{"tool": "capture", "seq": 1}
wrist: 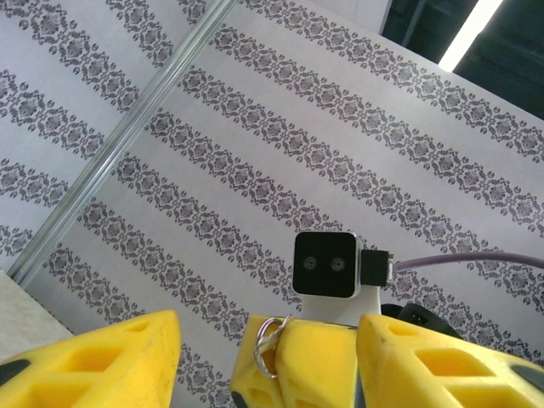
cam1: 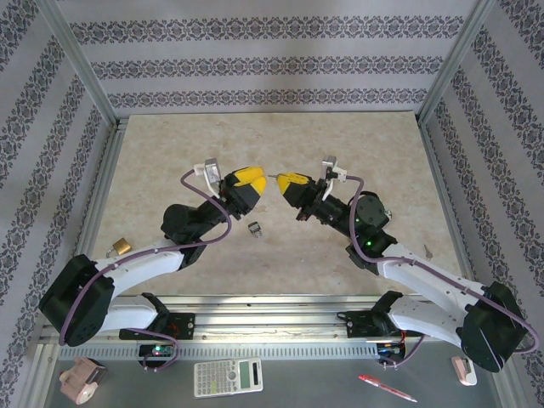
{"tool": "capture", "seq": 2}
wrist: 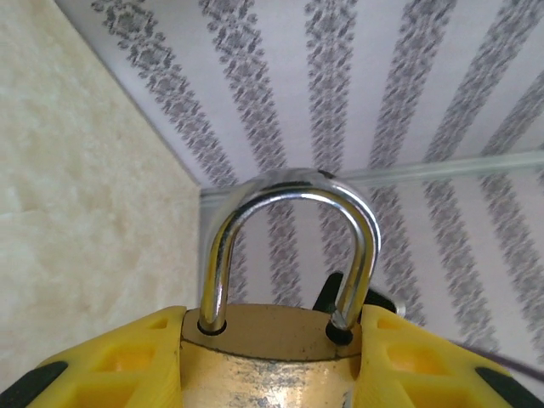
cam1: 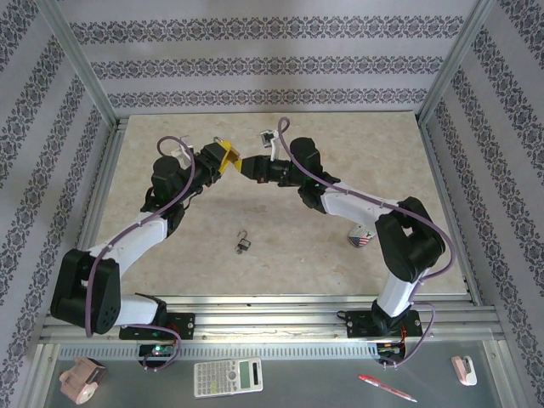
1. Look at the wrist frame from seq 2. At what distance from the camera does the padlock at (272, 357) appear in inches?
2.8in
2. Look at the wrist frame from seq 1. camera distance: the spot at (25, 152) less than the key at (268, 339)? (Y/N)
N
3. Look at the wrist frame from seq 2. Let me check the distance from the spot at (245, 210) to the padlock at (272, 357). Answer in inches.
1.3in
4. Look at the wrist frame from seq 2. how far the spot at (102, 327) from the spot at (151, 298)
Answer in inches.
5.5in
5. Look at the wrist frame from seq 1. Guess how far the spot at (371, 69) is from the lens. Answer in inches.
30.4in
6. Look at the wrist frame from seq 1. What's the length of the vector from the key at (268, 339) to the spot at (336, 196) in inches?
24.9in
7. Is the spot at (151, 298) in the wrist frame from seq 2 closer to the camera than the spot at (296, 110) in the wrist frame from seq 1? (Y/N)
Y
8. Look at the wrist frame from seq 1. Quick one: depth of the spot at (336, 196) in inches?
28.9in
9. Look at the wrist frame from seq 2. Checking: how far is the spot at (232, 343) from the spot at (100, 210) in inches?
17.1in
